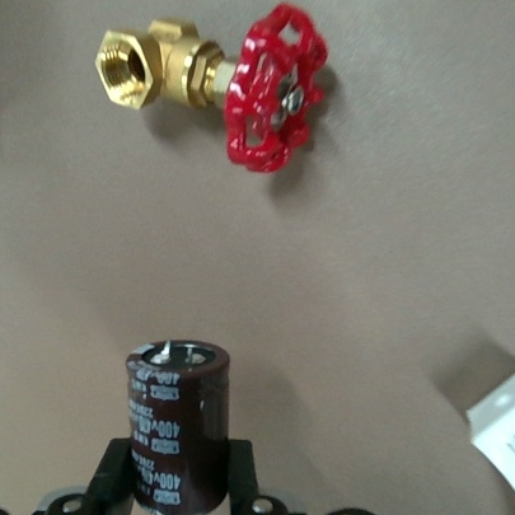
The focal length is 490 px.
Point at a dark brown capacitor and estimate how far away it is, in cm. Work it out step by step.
Location: (178, 377)
Opposite edges: (131, 430), (226, 430)
Size in the image = 226 − 131 = 95 px
True size ≈ 2.7 cm
Distance from the camera = focal length × true size ÷ size in the image = 490 × 2.7 ÷ 95 = 13.9 cm
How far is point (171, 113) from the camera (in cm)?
20.4
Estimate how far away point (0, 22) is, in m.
0.230
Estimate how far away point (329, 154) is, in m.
0.183
